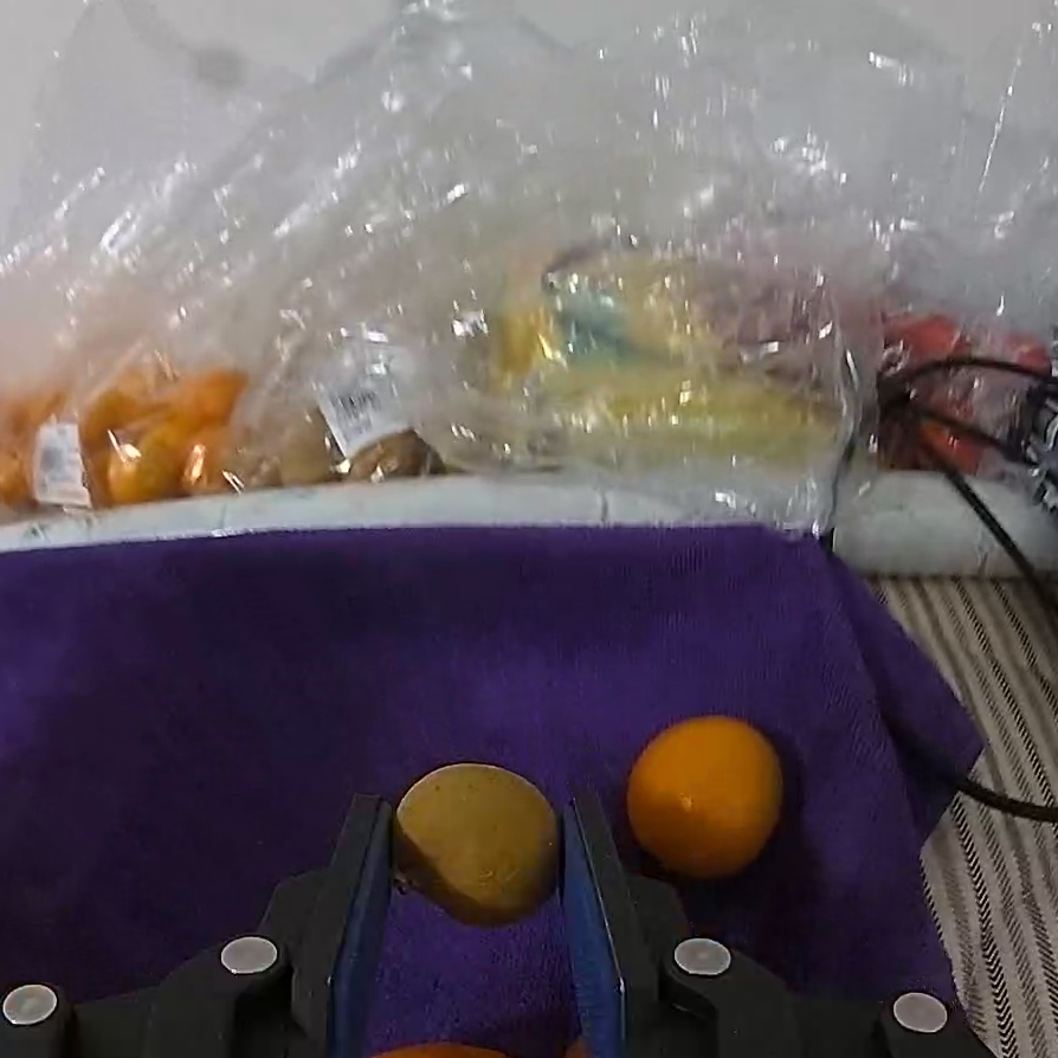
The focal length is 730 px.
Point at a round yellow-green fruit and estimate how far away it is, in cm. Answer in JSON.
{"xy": [476, 842], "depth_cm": 10.9}
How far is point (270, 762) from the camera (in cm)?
19.2
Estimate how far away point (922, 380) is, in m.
0.193
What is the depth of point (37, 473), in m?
0.300
